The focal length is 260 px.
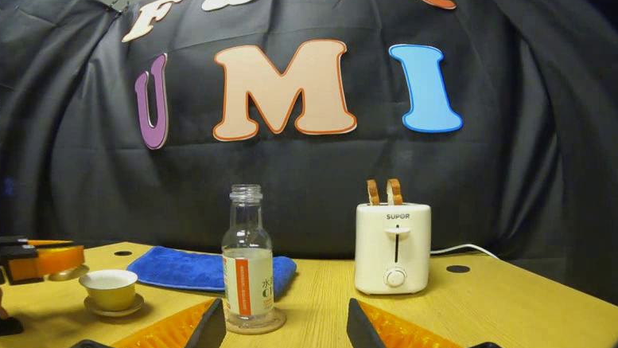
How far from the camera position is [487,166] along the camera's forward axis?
0.559m

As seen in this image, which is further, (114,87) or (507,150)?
(114,87)

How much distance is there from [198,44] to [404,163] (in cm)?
77.7

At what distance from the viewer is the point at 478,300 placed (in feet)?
0.975

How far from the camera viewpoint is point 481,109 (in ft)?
1.865

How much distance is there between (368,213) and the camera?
39.7cm

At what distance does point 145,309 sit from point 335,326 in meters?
0.286

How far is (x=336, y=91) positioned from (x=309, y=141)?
0.169m

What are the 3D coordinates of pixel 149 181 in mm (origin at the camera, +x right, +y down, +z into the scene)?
(-517, 20, 709)

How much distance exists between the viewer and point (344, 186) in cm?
62.3

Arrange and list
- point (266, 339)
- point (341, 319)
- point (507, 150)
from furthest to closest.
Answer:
point (507, 150)
point (341, 319)
point (266, 339)

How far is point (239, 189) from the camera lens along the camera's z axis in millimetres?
301

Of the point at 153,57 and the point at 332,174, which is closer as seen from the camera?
the point at 332,174

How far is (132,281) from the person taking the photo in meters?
0.257

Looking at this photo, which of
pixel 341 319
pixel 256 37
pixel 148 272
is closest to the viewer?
pixel 341 319

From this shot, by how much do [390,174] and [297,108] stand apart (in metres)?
0.304

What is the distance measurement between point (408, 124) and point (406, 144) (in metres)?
0.060

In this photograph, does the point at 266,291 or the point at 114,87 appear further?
the point at 114,87

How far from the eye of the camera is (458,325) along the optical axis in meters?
0.236

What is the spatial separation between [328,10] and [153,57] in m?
0.654

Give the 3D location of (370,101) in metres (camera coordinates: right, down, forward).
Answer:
(0.160, -0.215, 0.622)

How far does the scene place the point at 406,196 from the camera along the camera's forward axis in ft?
1.957

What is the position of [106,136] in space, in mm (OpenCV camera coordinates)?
(-790, -190, 757)
